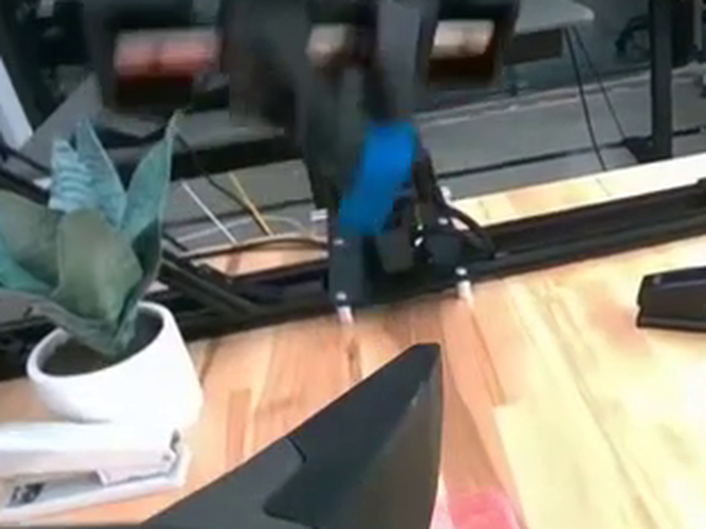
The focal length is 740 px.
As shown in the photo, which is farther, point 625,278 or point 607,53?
point 607,53

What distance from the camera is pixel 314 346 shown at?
61.8cm

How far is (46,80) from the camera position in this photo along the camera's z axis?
349.9cm

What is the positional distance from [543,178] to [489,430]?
2.330 m

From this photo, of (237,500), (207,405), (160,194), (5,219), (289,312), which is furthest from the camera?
(289,312)

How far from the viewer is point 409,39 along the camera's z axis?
11.80 inches

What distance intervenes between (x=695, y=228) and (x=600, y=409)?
0.841ft

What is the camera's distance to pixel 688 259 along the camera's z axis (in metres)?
0.605

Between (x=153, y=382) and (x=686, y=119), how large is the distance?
300.8cm

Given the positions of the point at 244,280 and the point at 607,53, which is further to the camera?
the point at 607,53

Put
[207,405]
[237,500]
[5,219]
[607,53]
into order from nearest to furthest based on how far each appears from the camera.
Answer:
[237,500] → [5,219] → [207,405] → [607,53]

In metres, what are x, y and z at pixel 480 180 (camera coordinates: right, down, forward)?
(0.491, -0.324, 2.794)

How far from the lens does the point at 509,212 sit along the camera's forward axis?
744mm

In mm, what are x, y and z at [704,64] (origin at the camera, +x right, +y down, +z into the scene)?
(1668, -961, 3231)

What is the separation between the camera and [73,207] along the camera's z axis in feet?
1.604

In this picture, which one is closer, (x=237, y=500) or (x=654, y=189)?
(x=237, y=500)

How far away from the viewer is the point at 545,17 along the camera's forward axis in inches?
37.13

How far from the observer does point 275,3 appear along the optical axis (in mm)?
296

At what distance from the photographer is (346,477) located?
0.222 feet

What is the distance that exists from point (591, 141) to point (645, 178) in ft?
7.534

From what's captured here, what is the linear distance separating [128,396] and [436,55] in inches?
13.00

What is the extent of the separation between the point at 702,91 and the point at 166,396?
333.3 centimetres

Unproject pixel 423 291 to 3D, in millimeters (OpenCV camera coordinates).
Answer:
(63, 23, 641)
